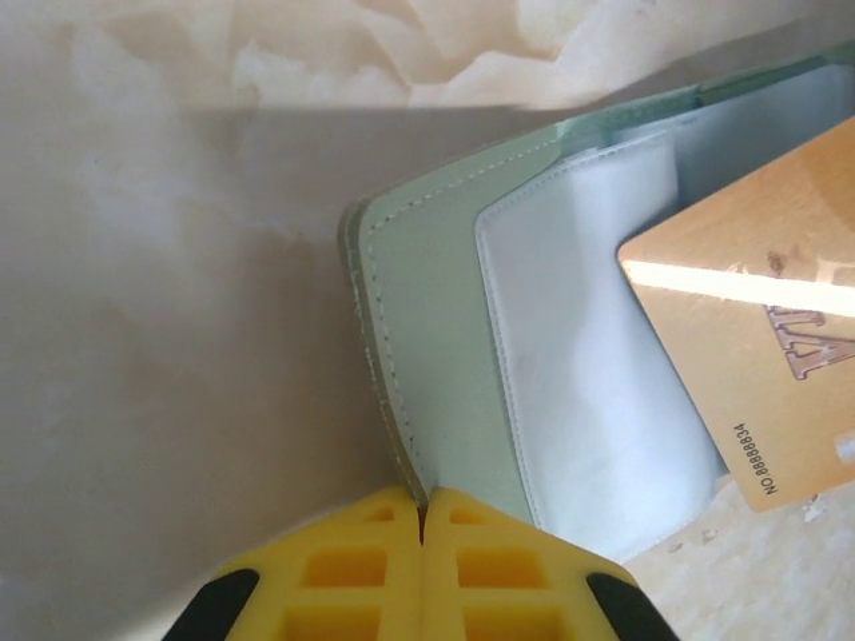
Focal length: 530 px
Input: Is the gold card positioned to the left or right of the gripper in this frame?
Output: Right.
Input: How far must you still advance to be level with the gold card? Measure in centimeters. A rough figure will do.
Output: About 3 cm.
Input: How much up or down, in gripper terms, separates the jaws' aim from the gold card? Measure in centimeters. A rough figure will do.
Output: 3 cm up.
